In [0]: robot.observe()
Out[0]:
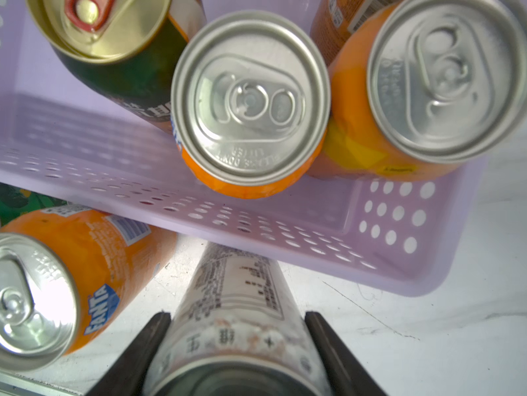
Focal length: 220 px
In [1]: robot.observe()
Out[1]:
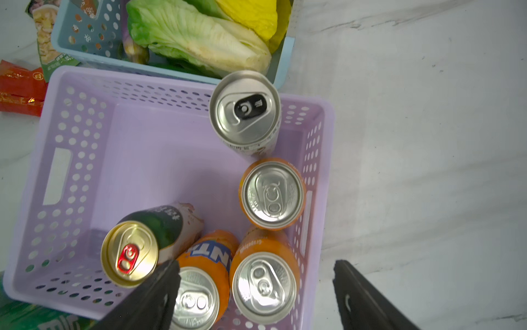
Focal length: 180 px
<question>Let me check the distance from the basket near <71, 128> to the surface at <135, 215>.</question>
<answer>174 mm</answer>
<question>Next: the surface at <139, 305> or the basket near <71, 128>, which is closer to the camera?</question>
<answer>the surface at <139, 305></answer>
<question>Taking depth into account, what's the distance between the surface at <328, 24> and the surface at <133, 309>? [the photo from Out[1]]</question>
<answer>377 mm</answer>
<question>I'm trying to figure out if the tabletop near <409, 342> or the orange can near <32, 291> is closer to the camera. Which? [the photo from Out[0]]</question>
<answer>the orange can</answer>
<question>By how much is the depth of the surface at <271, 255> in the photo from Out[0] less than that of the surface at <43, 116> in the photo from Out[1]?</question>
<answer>106 mm</answer>
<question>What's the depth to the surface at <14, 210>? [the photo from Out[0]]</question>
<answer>130 mm</answer>
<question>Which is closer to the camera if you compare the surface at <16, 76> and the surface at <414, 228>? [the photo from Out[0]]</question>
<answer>the surface at <414, 228></answer>
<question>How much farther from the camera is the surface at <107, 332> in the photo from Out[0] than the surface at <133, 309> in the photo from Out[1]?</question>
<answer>130 mm</answer>
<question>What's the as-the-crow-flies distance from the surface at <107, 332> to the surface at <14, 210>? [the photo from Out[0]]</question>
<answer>130 mm</answer>
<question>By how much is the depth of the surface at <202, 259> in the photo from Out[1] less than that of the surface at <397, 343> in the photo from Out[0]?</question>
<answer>43 mm</answer>
